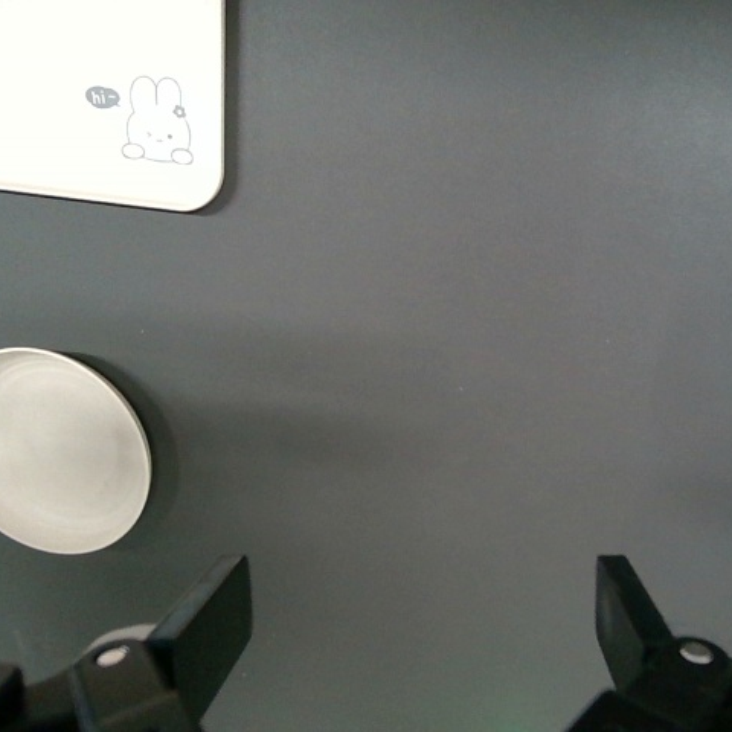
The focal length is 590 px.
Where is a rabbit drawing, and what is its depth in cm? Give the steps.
Position in the image: (157, 122)
Edges: (156, 161), (166, 77)
Span in pixels = √((166 − 156)² + (161 − 77)²) = 85 px
Physical span ≈ 6.3 cm
Distance from the camera = focal length × physical span ÷ span in pixels = 590 × 6.3 ÷ 85 = 43.7 cm
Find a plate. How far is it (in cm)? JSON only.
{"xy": [55, 461], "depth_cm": 55.2}
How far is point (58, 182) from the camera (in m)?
0.483
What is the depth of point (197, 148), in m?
0.463
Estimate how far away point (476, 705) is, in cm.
58.2
